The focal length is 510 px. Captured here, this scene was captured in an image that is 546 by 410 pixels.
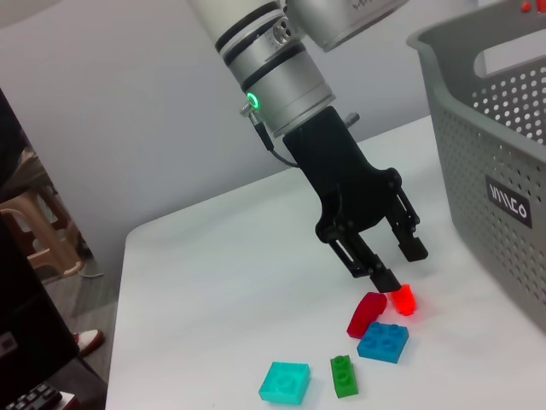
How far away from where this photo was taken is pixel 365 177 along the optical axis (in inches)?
15.85

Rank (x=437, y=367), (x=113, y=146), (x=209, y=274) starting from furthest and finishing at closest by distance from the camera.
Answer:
(x=113, y=146)
(x=209, y=274)
(x=437, y=367)

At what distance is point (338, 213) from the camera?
0.406 m

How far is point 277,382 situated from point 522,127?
349mm

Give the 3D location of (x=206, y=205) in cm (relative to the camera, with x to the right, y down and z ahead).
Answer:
(-10.7, -0.2, 76.6)

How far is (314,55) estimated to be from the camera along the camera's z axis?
77.5 centimetres

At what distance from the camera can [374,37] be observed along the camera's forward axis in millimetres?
782

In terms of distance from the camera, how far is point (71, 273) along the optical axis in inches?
80.58

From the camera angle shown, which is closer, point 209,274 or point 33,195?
point 209,274

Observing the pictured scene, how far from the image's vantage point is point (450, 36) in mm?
474

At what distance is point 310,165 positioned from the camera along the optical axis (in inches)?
15.80

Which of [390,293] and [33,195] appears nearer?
[390,293]

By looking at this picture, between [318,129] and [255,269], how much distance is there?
22.7 cm

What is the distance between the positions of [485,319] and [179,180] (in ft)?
1.657

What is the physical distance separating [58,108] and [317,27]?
0.469m

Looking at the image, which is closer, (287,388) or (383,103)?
(287,388)

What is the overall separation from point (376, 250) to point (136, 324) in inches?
10.41

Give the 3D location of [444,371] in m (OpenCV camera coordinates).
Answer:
(0.120, 0.119, 0.377)

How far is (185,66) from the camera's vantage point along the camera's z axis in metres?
0.729

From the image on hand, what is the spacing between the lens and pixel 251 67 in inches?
15.19

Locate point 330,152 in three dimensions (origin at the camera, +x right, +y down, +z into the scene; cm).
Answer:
(4.0, -4.2, 39.7)

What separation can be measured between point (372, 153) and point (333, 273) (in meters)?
0.280

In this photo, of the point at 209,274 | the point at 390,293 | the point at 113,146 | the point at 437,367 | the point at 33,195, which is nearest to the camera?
the point at 437,367
